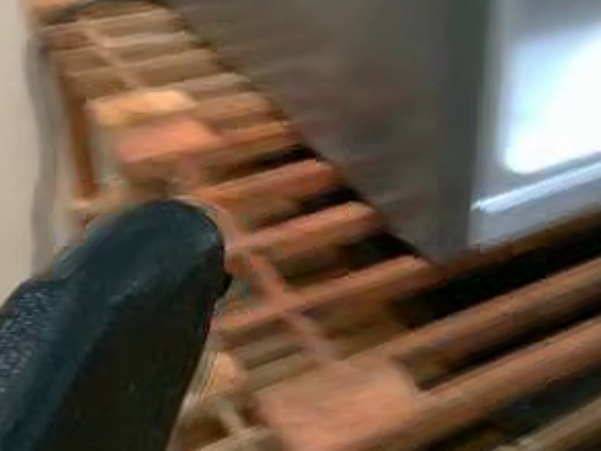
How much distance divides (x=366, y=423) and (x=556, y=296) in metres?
0.109

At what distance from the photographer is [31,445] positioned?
6.4cm

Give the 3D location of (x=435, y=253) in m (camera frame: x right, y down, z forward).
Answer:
(0.061, 0.012, 0.371)

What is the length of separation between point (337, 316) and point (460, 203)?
0.071 metres

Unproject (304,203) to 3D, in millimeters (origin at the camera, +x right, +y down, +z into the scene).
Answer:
(3, -11, 434)

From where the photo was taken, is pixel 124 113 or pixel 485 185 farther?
pixel 124 113

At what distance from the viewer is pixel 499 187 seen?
1.176ft

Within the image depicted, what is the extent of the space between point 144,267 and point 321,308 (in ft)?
0.904

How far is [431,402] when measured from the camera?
31.2 centimetres

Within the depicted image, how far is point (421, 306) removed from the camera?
1.254 ft

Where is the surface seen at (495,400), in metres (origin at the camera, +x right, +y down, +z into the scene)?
(0.075, 0.068, 0.320)

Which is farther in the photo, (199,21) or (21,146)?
(21,146)

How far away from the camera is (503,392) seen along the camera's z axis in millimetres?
321

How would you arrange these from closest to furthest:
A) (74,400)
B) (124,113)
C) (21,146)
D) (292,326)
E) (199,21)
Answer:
(74,400), (292,326), (124,113), (199,21), (21,146)

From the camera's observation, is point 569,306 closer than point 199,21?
Yes

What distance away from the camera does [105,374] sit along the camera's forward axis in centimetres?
7.4

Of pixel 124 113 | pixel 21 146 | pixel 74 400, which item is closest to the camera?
pixel 74 400

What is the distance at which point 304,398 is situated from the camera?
311mm

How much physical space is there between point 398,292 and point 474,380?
0.063 metres

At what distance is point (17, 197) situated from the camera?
2.454ft

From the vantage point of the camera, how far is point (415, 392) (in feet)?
1.030

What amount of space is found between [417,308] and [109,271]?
0.312m

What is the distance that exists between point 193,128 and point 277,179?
0.242 ft
